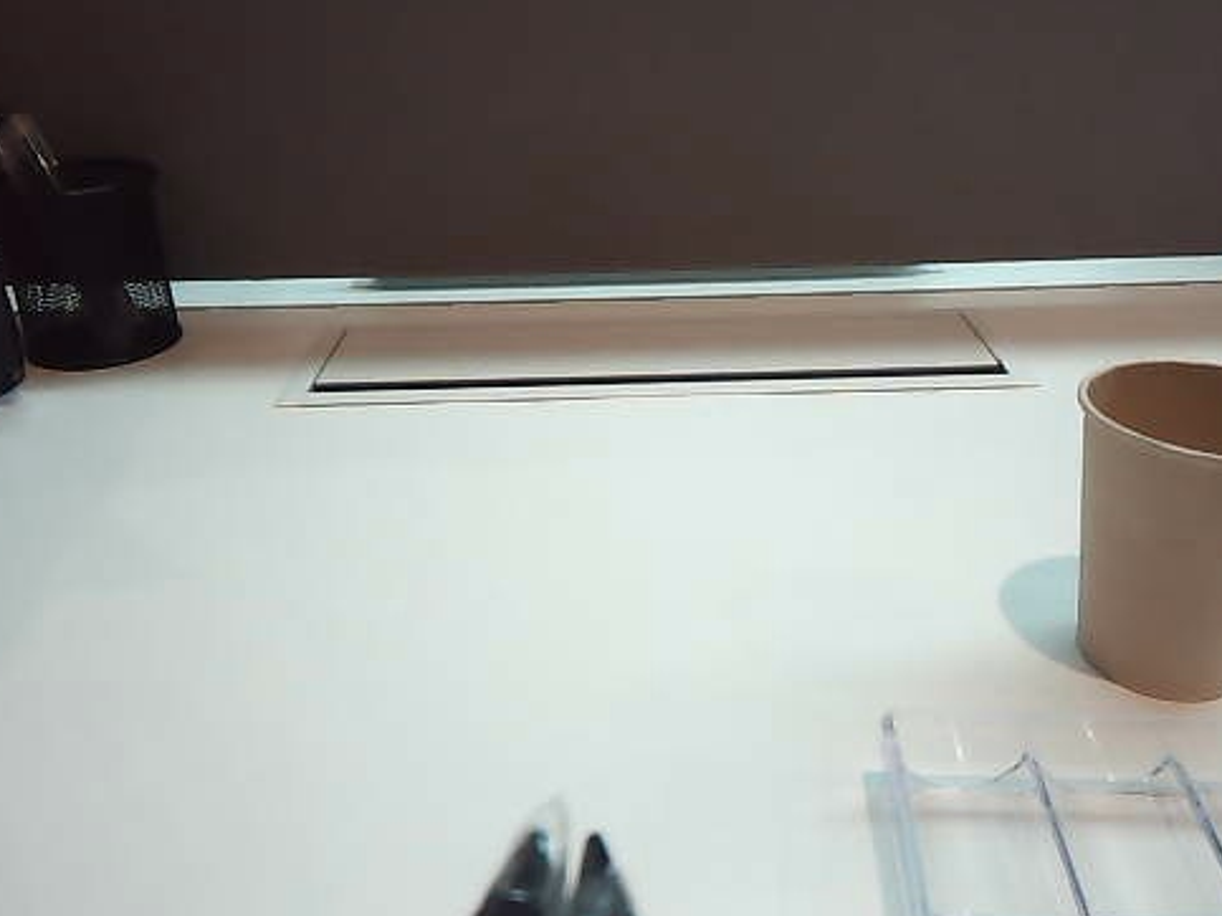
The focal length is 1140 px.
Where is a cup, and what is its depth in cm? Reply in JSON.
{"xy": [1210, 456], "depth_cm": 33.1}
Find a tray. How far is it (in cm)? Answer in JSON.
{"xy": [1073, 861], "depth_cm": 31.1}
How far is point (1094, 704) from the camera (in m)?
0.370
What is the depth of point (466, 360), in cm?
64.1
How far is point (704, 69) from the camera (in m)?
0.657
